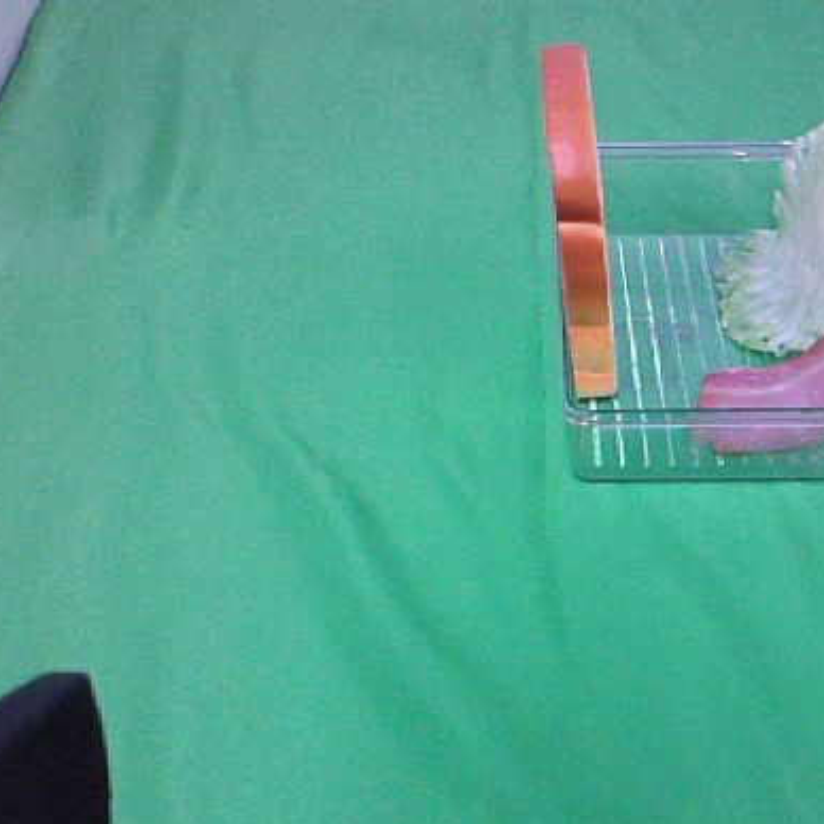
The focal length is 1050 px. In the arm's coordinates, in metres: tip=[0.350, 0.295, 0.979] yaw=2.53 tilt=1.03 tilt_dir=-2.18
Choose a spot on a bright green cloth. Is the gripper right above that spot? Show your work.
Bright green cloth: pixel (489, 733)
Where the gripper would land: below the image
Offset right in the image: about -0.005 m
Offset up in the image: about 0.110 m
Image right, in the arm's axes = (cos(yaw), sin(yaw)) = (cos(2.53), sin(2.53)) = (-0.819, 0.574)
Image up, in the arm's axes = (-sin(yaw), cos(yaw)) = (-0.574, -0.819)
Move = offset right * image right + offset up * image up = -0.005 * (-0.819, 0.574) + 0.110 * (-0.574, -0.819) = (-0.059, -0.093) m
New position = tip + move = (0.350, 0.295) + (-0.059, -0.093) = (0.291, 0.202) m
Length of the move = sqrt((-0.059)^2 + (-0.093)^2) = 0.110 m
Lined up (within 0.02 m)? 0.110 >= 0.02, so no
